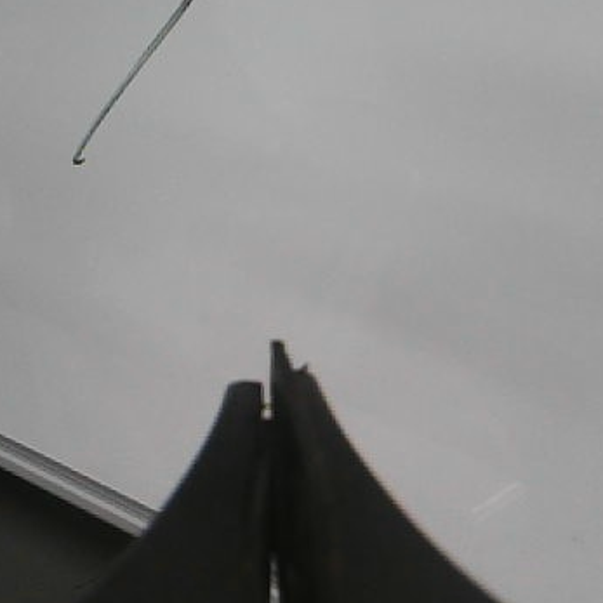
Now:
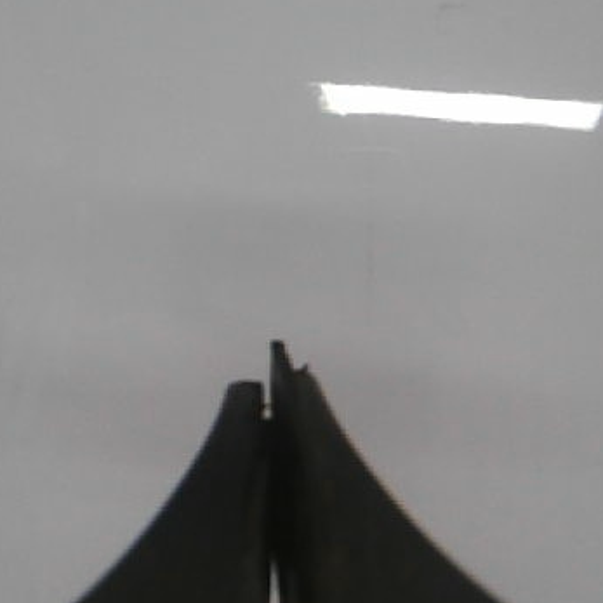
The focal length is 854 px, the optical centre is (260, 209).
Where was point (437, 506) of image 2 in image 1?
out of view
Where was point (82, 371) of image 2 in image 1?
[444, 432]
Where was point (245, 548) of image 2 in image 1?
on the gripper
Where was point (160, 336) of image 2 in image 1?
[524, 424]
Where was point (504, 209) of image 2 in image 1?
out of view
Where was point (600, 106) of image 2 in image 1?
out of view
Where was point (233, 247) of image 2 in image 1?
out of view
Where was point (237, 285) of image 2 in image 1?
out of view
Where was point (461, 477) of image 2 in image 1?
out of view
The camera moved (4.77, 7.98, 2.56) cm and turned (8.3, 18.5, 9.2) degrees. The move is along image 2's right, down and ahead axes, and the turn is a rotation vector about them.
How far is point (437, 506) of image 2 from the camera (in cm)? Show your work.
In image 1: out of view, so can't triangulate
Estimated depth ≈ 31.6 cm
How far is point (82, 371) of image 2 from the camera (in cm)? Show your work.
In image 1: (444, 432)
Lens distortion: small
Corrected for the turn = (444, 432) rotated by (-8.3, -18.5, -9.2) degrees = (212, 552)
Parallax in y = 552 − 371 = 181 px
Pixels from centre = 552 − 209 = 343 px
Depth = (focal length × move down − pixels from centre × move ahead) / parallax = (854 × 7.98 − 343 × 2.56) / 181 = (6814.92 − 878.08) / 181 = 5936.84 / 181 = 32.8 cm
